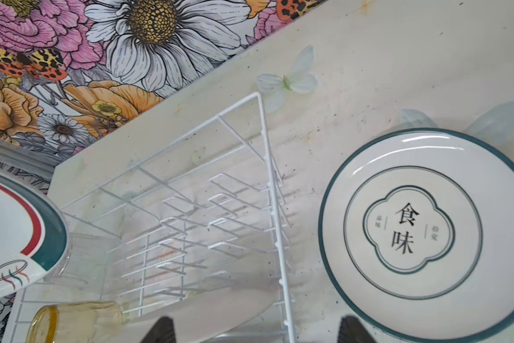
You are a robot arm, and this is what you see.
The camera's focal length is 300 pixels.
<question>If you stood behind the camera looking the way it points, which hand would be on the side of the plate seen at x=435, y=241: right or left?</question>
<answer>Right.</answer>
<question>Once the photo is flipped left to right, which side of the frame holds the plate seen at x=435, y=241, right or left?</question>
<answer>Left.</answer>
